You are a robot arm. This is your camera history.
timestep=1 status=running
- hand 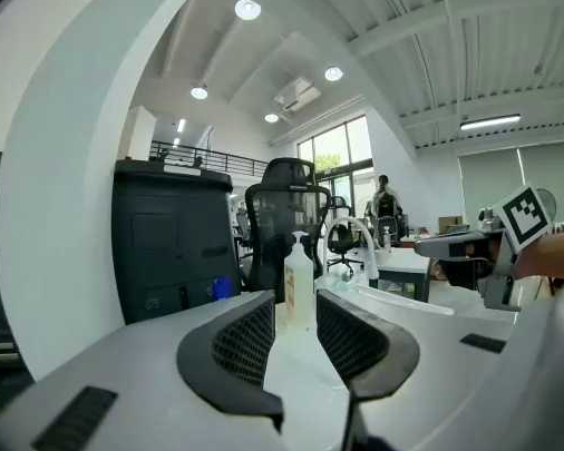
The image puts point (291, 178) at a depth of 863 mm.
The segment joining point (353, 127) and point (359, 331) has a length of 6359 mm.
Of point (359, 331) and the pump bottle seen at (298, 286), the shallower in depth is point (359, 331).
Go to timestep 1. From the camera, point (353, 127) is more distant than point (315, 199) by 3893 mm.
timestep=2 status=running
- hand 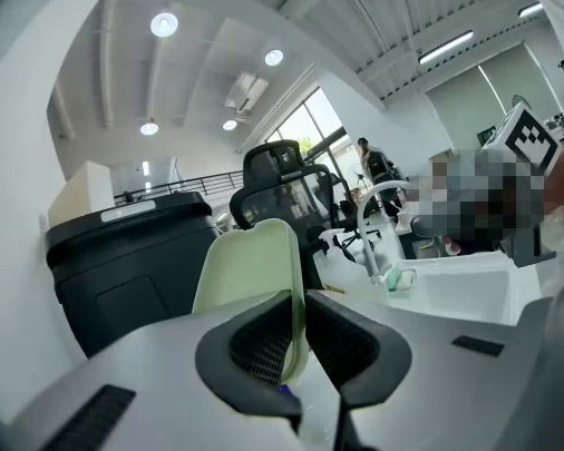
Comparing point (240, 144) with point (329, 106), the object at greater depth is point (240, 144).
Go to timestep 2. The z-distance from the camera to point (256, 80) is 4108 mm.
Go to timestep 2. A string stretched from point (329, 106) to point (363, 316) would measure 5896 mm.
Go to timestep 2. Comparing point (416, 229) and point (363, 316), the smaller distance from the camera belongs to point (363, 316).
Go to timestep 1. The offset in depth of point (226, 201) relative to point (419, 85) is -704 mm.
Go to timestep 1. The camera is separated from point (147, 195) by 500 mm.
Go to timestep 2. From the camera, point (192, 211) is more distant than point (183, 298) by 84 mm.
